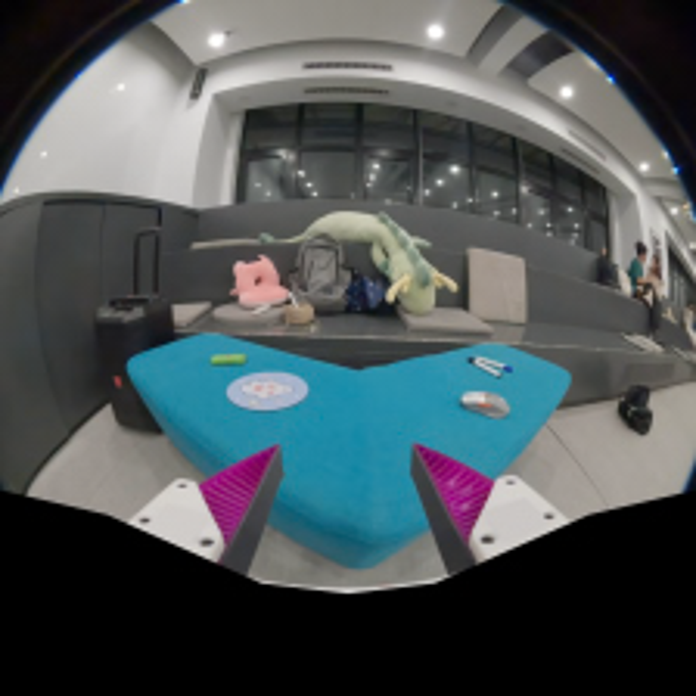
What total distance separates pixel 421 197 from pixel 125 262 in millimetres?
3004

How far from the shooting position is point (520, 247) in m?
2.063

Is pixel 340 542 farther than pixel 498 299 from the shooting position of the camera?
No

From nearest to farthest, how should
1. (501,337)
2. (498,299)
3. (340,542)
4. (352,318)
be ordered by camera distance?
(340,542) < (501,337) < (352,318) < (498,299)

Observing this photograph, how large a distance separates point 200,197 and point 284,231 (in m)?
1.021

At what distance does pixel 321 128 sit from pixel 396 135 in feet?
2.985

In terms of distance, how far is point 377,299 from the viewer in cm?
144.3

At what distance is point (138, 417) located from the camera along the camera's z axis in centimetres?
88.3

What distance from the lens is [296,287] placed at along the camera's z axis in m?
1.469

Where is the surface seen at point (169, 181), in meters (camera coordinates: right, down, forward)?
(-1.606, -1.481, 1.672)

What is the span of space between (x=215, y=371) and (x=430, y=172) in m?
3.242

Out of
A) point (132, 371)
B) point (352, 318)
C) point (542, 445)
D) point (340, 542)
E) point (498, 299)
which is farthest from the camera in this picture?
point (498, 299)

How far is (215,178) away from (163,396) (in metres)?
2.748

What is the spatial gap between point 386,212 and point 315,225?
0.655 meters

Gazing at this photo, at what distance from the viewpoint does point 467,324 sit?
4.217 feet

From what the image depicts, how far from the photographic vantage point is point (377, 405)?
1.943 feet

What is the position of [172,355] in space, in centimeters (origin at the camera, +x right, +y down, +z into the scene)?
(-60.9, 3.1, 80.1)

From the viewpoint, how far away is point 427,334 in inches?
47.26

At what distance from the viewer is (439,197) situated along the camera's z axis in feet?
9.179

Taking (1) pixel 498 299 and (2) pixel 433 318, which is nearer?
(2) pixel 433 318

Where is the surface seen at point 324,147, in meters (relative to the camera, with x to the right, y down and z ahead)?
(-0.281, -2.368, 2.585)

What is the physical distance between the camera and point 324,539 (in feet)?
1.161

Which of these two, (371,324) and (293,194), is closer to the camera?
(371,324)
